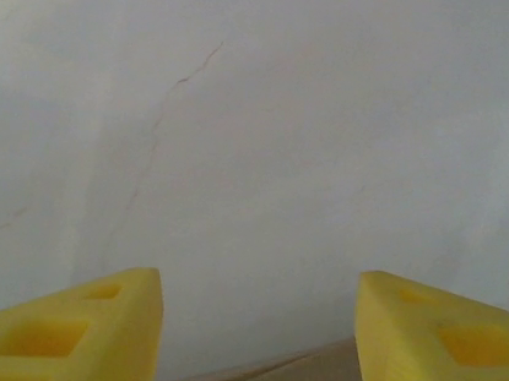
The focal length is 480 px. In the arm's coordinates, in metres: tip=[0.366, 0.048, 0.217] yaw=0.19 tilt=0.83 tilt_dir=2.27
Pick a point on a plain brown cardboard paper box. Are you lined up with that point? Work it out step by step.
Plain brown cardboard paper box: pixel (319, 380)
Spot straight below the gripper: (429, 256)
Gap right in the image ≈ -0.064 m
Gap up in the image ≈ -0.071 m
Image right, in the arm's axes = (cos(yaw), sin(yaw)) = (cos(0.19), sin(0.19)) = (0.982, 0.189)
Image up, in the arm's axes = (-sin(yaw), cos(yaw)) = (-0.189, 0.982)
Move = gap right * image right + gap up * image up = -0.064 * (0.982, 0.189) + (-0.071) * (-0.189, 0.982) = (-0.049, -0.082) m
Goal = tip + move = (0.366, 0.048) + (-0.049, -0.082) = (0.317, -0.034) m
Length of the move = sqrt((-0.049)^2 + (-0.082)^2) = 0.096 m
Lined up (within 0.02 m)? 0.096 >= 0.02, so no
